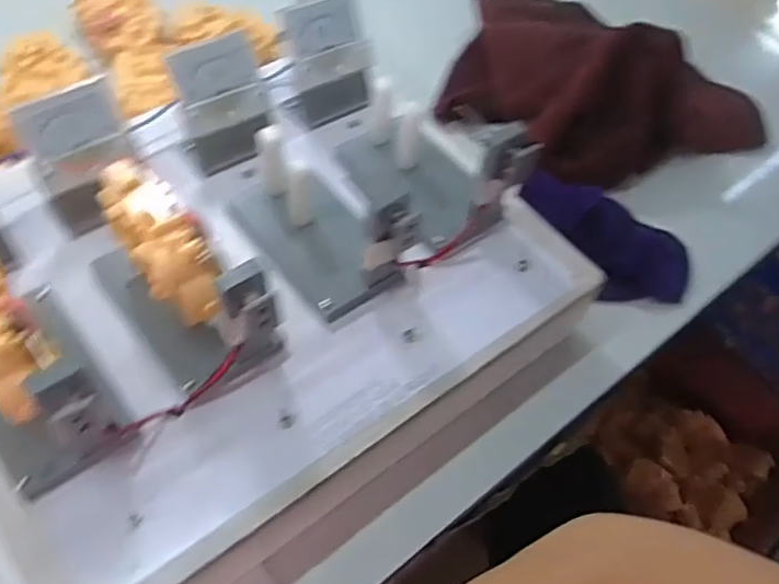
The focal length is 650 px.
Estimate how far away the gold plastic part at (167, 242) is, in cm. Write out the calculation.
Edge pixels: (115, 161), (214, 318)
Actual size ~ 10.0 cm
Size in pixels = sqrt((214 - 115)**2 + (318 - 161)**2) = 186 px
Distance from the camera = focal length * actual size / size in pixels = 650 * 10.0 / 186 = 34.9 cm
